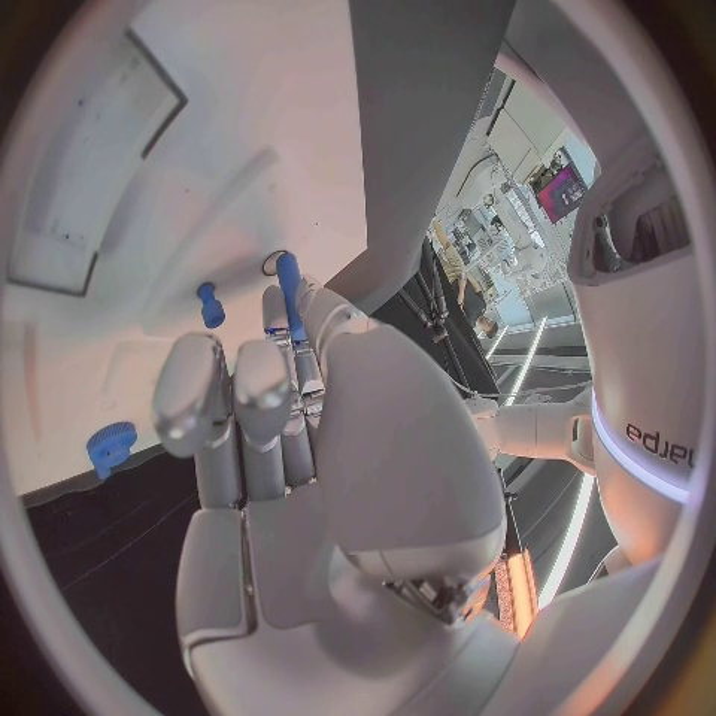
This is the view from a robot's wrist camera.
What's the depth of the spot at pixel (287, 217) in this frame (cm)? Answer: 11.1 cm
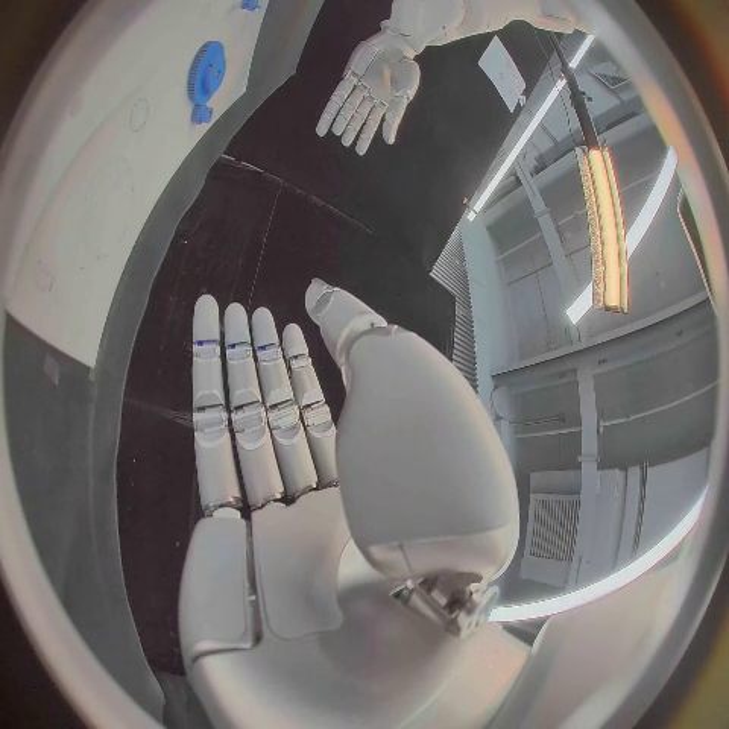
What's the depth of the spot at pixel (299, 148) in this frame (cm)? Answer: 62.2 cm
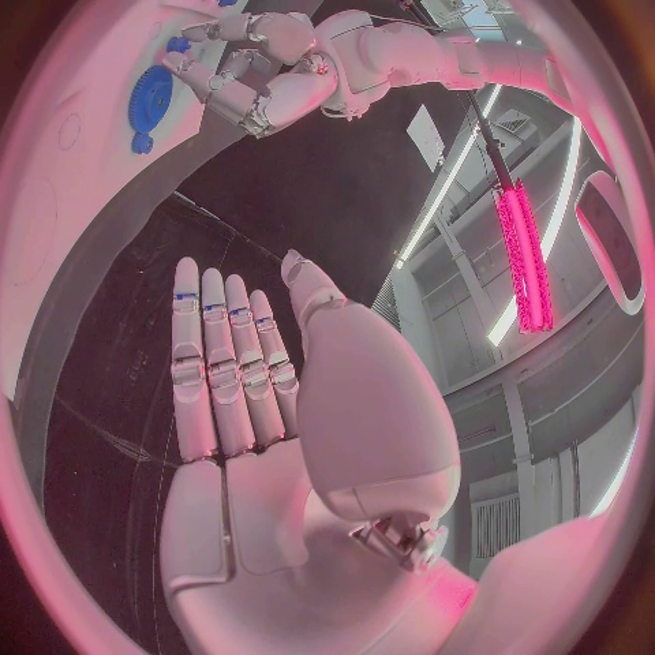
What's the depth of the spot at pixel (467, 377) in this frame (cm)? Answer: 201.5 cm
